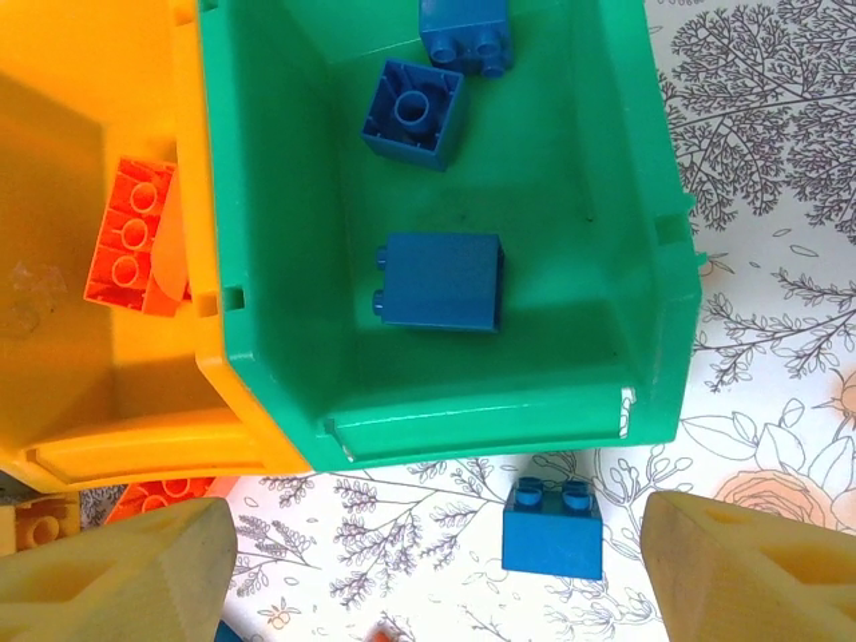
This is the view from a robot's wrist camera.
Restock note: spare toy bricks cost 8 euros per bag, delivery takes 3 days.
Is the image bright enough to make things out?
Yes, the scene is brightly lit and the objects are easy to make out.
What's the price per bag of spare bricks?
8 euros
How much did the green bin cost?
I can't tell what it cost from a photo.
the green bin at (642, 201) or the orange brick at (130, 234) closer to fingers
the green bin
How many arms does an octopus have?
Eight arms
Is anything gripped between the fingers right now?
No, the fingers are open and not holding anything.
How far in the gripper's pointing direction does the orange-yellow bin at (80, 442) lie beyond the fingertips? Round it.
~9 cm
